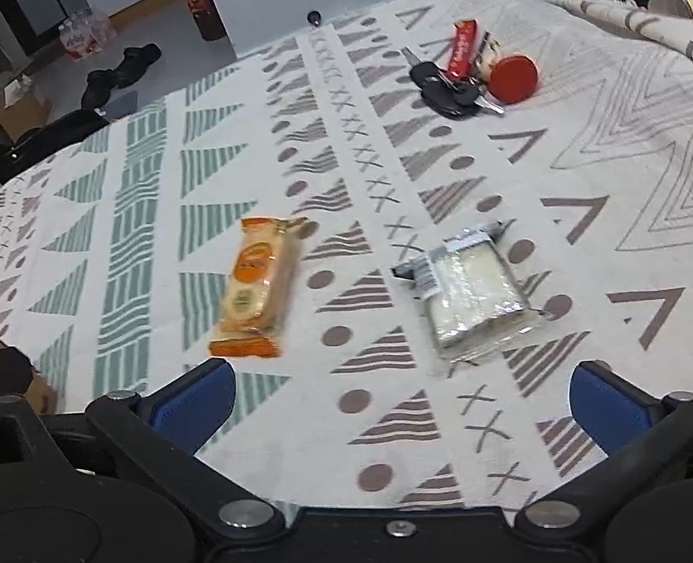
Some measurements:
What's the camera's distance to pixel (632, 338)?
It's 248 millimeters away.
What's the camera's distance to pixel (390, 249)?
It's 349 millimeters away.
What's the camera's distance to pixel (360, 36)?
It's 535 millimeters away.
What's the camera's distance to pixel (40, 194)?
It's 582 millimeters away.
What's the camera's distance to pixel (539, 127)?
It's 371 millimeters away.
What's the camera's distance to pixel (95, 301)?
It's 422 millimeters away.
